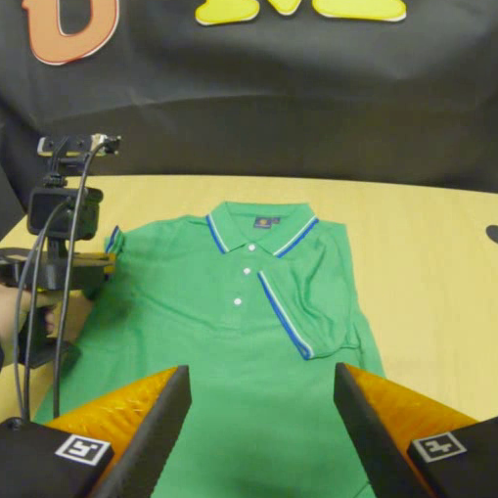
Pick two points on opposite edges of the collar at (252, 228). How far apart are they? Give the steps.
Physical size: about 15.9 cm
Edges: (209, 228), (309, 230)
Size in pixels = sqrt((309 - 209)^2 + (230 - 228)^2) = 100 px
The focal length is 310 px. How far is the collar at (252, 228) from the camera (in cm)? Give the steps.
Depth = focal length * physical size / size in pixels = 310 * 15.9 / 100 = 49.3 cm
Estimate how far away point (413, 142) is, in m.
0.51
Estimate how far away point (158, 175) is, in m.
0.68
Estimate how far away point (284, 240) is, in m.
0.47
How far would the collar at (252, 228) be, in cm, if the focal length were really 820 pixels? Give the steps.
Depth = focal length * physical size / size in pixels = 820 * 15.9 / 100 = 130.4 cm
